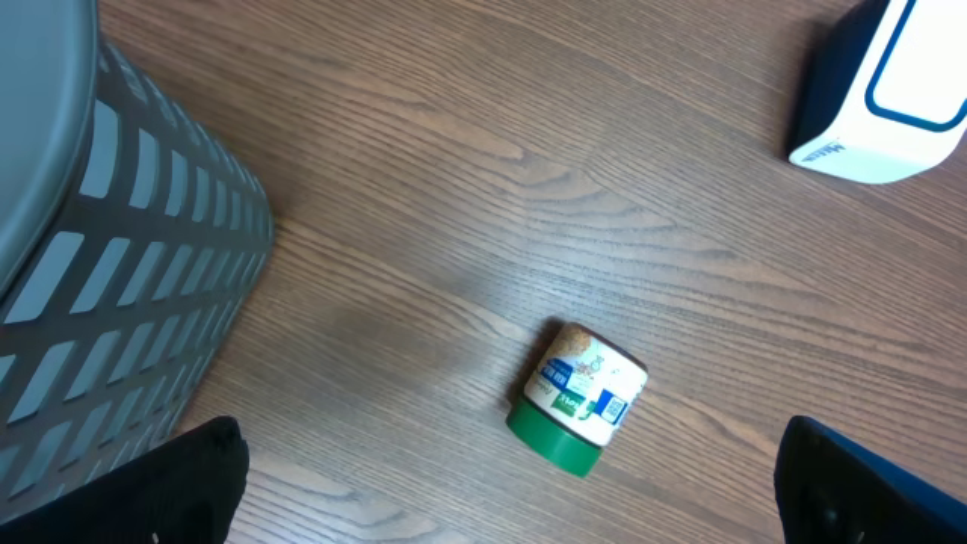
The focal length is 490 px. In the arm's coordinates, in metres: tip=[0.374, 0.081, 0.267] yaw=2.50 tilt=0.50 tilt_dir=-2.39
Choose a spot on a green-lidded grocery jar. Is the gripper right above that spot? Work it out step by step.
Green-lidded grocery jar: pixel (585, 384)
Spot straight below the gripper: (448, 329)
Gap right in the image ≈ 0.085 m
Gap up in the image ≈ -0.028 m
Image right, in the arm's axes = (cos(yaw), sin(yaw)) = (cos(2.50), sin(2.50)) = (-0.801, 0.598)
Image up, in the arm's axes = (-sin(yaw), cos(yaw)) = (-0.598, -0.801)
Move = gap right × image right + gap up × image up = 0.085 × (-0.801, 0.598) + (-0.028) × (-0.598, -0.801) = (-0.051, 0.073) m
Goal = tip + move = (0.374, 0.081) + (-0.051, 0.073) = (0.323, 0.154) m
Distance to move = √((-0.051)² + 0.073²) = 0.089 m
Lined up (within 0.02 m)? 0.089 ≥ 0.02, so no
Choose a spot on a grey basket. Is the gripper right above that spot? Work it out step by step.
Grey basket: pixel (136, 247)
Spot straight below the gripper: (448, 329)
Gap right in the image ≈ -0.105 m
Gap up in the image ≈ 0.043 m
Image right, in the arm's axes = (cos(yaw), sin(yaw)) = (cos(2.50), sin(2.50)) = (-0.801, 0.598)
Image up, in the arm's axes = (-sin(yaw), cos(yaw)) = (-0.598, -0.801)
Move = gap right × image right + gap up × image up = -0.105 × (-0.801, 0.598) + 0.043 × (-0.598, -0.801) = (0.058, -0.097) m
Goal = tip + move = (0.374, 0.081) + (0.058, -0.097) = (0.432, -0.016) m
Distance to move = √(0.058² + (-0.097)²) = 0.113 m
Lined up (within 0.02 m)? 0.113 ≥ 0.02, so no
